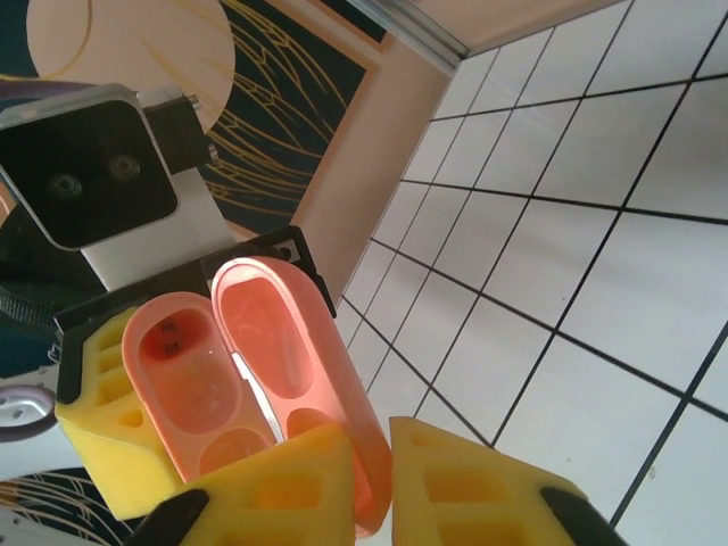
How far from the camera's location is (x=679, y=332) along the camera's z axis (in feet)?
0.835

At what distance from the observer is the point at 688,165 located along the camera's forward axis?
290 mm

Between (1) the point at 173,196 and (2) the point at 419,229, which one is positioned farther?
(2) the point at 419,229

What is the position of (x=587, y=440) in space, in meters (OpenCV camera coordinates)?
(0.139, 0.101, 0.276)

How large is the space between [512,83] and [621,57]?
0.149 meters

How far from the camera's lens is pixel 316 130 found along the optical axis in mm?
701

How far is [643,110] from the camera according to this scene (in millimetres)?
340

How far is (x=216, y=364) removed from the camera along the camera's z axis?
11.0cm

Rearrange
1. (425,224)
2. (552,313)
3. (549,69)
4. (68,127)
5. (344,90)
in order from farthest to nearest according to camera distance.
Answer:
(344,90), (425,224), (549,69), (552,313), (68,127)

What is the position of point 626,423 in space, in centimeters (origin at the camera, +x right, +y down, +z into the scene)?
(15.4, 8.5, 26.0)

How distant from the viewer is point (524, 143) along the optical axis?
453 millimetres

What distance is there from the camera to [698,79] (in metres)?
0.311

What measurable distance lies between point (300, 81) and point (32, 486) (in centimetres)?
71.3

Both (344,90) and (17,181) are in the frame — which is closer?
(17,181)

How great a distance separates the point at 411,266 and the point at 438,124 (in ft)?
0.771

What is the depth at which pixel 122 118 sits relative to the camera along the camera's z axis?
5.28 inches

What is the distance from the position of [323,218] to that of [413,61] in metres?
0.291
